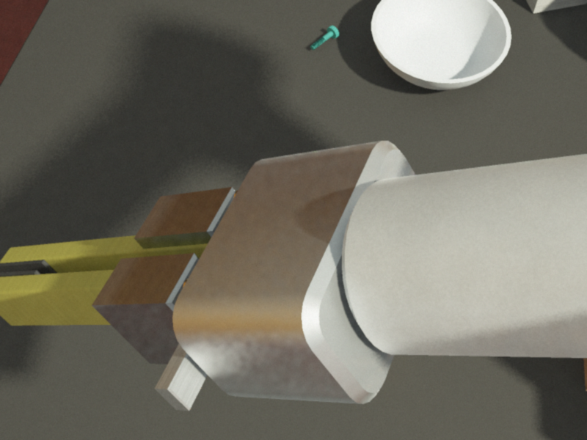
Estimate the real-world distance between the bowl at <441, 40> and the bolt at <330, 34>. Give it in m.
0.083

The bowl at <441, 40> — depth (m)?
0.667

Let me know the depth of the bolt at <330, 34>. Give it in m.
0.665

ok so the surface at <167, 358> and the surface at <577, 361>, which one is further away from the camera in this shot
surface at <577, 361>

